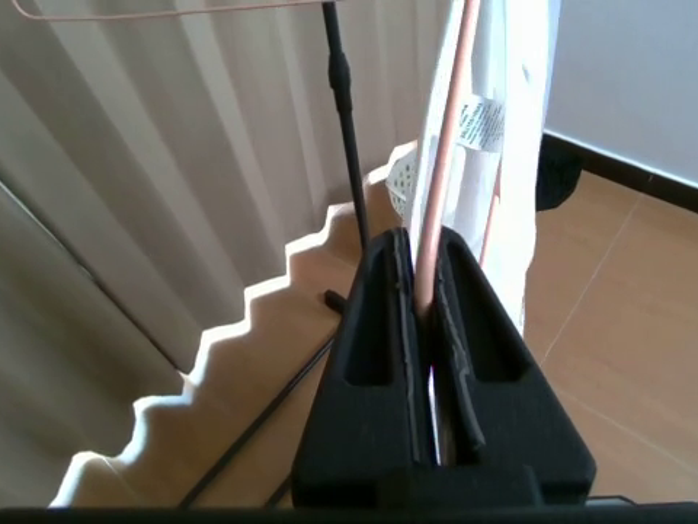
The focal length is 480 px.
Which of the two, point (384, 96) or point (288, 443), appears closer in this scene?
point (288, 443)

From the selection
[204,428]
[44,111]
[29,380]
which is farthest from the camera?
[204,428]

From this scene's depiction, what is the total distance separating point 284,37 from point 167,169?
0.41 metres

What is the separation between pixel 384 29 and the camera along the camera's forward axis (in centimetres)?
139.4

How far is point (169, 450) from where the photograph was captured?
126.5 centimetres

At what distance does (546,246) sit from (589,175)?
0.41 m

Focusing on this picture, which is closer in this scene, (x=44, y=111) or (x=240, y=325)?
(x=44, y=111)

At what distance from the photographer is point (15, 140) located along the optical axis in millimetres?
819

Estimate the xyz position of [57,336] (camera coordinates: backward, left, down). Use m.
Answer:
(-1.046, 0.623, 0.161)

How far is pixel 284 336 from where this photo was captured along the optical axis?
4.714 feet

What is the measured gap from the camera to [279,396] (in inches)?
51.34

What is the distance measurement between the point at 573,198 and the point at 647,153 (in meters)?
0.27

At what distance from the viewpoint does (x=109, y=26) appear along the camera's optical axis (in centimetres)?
84.6

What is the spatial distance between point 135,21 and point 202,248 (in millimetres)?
552

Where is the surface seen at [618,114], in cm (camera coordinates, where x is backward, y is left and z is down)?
(-150.2, -89.9, -49.1)

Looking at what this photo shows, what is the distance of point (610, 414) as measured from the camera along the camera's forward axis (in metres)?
1.14

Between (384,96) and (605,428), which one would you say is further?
(384,96)

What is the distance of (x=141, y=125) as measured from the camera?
0.97 meters

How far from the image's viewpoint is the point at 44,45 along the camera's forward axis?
78.7cm

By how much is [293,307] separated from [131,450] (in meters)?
0.58

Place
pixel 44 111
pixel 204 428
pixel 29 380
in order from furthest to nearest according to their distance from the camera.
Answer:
1. pixel 204 428
2. pixel 29 380
3. pixel 44 111

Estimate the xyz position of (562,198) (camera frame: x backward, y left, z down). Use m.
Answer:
(-1.209, -0.565, -0.167)

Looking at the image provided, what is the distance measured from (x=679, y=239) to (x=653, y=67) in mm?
538
